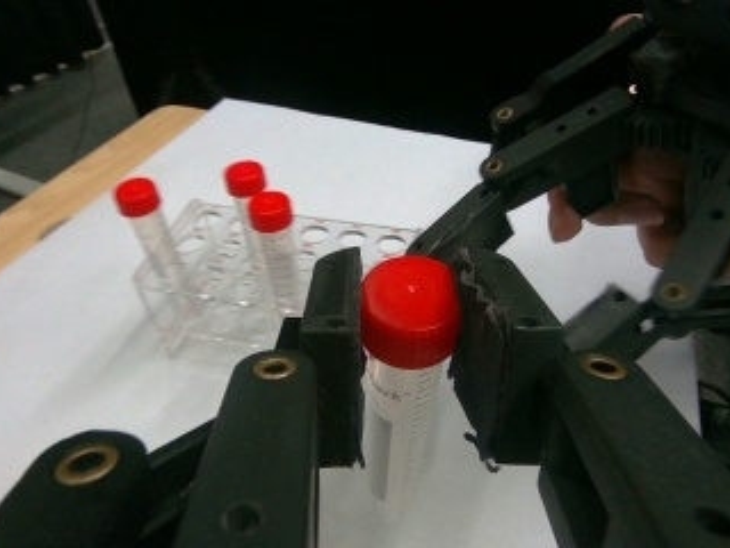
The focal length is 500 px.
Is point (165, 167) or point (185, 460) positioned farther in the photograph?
point (165, 167)

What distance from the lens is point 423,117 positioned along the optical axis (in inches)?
40.10

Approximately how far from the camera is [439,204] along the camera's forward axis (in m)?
0.44

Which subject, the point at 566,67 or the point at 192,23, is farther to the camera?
the point at 192,23

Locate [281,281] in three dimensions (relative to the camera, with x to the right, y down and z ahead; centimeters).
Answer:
(-4.4, 0.4, 26.5)

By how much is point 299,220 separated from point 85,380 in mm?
173

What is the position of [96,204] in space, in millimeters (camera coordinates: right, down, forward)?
(-246, -64, 452)

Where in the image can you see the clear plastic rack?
(222, 279)

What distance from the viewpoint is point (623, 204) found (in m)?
0.19

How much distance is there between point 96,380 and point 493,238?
273 millimetres

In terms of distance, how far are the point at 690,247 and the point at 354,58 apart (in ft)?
3.32

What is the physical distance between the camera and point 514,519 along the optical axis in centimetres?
25.0

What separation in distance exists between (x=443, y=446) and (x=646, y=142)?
19.0 cm

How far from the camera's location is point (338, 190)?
0.46 metres

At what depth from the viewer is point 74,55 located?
2.24 metres

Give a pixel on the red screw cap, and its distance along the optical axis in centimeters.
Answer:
[407,343], 8.4 centimeters

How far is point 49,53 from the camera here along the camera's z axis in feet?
6.99

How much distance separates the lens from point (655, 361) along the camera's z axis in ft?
1.03

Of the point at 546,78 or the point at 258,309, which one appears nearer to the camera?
the point at 546,78
